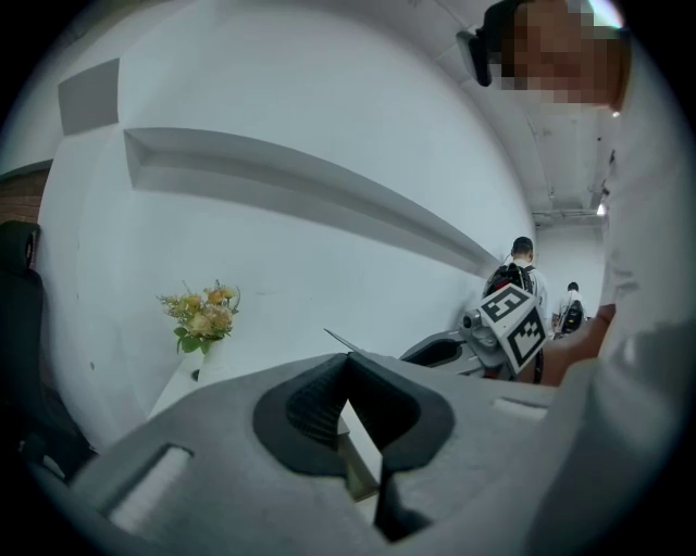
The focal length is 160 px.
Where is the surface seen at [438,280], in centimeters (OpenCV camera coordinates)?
(56.7, 2.6, 94.8)

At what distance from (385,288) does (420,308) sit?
0.304 meters

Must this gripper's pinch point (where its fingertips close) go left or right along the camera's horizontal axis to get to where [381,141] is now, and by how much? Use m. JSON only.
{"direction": "right", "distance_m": 0.114}

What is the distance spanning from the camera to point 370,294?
73.0cm

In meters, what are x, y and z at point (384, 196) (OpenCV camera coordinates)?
(0.142, -0.314, 0.592)

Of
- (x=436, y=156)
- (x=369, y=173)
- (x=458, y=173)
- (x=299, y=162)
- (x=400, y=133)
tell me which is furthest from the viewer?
(x=458, y=173)

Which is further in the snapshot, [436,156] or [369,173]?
[436,156]

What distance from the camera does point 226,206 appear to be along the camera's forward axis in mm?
451

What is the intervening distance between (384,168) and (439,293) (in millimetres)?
812

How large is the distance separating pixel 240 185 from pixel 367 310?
701 millimetres

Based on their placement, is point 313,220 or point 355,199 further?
point 355,199

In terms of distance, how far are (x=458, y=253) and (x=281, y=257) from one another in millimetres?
1127

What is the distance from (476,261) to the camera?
118.6cm

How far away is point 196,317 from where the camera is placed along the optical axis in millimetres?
275

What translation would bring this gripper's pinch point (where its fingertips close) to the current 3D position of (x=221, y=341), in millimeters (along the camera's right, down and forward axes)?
(-311, 103, 212)

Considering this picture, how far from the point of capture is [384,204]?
0.675 meters

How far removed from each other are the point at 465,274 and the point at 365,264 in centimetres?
92.4

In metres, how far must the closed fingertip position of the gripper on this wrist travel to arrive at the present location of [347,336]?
0.628

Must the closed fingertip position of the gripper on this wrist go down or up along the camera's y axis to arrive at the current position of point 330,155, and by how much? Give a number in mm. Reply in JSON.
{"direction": "up", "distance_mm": 416}

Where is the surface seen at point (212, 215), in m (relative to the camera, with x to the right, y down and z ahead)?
(-0.445, -0.202, 0.434)

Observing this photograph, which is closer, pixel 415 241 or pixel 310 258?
pixel 310 258

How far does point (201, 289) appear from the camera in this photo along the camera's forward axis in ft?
1.449

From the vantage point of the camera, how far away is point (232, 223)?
46.6 cm

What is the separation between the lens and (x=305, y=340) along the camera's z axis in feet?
2.031

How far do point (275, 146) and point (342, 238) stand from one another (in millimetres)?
393

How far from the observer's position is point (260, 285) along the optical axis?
53.0cm

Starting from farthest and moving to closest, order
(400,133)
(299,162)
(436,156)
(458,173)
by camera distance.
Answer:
(458,173) > (436,156) > (400,133) > (299,162)
